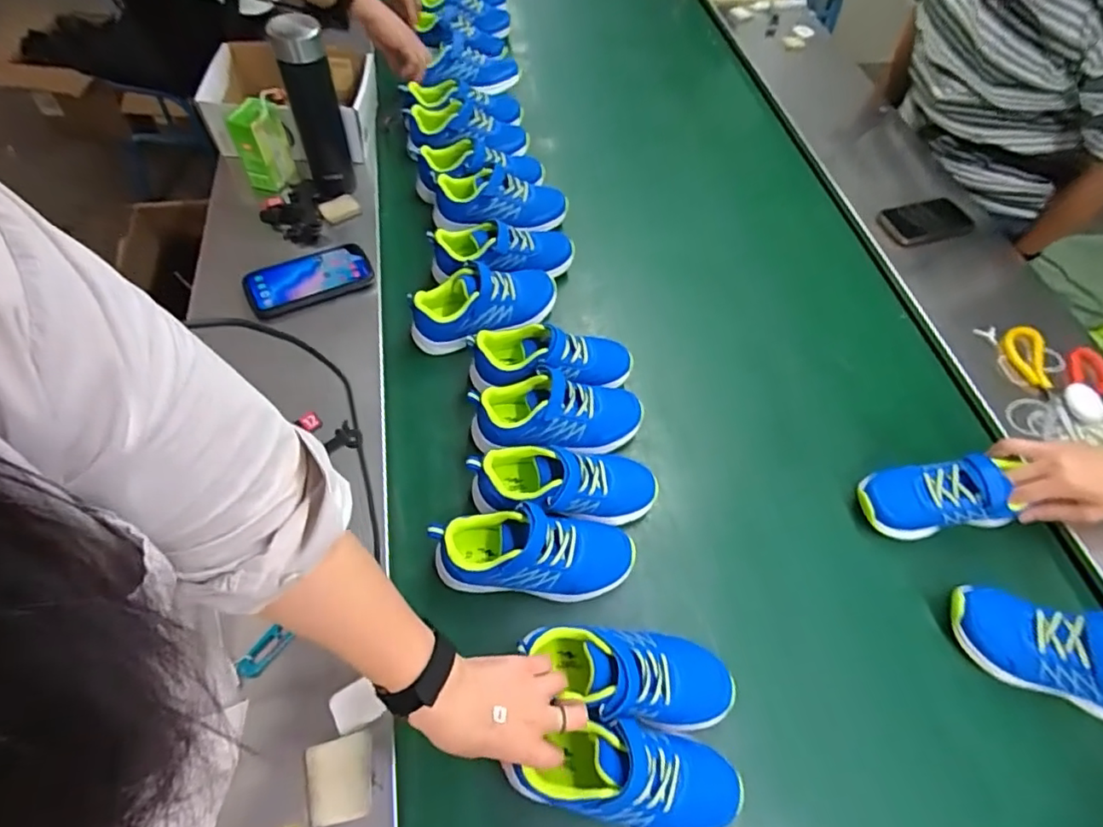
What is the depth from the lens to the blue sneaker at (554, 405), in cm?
66.0
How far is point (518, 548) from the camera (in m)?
0.529
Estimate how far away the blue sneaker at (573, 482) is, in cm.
61.4
